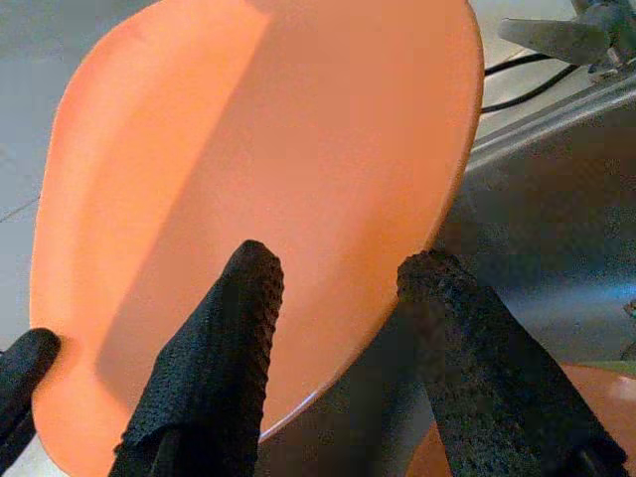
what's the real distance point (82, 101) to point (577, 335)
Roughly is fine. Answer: 42 cm
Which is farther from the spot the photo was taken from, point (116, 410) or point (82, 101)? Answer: point (82, 101)
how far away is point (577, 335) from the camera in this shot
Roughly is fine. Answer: 34 cm
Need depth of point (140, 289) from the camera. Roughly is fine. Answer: 19 cm
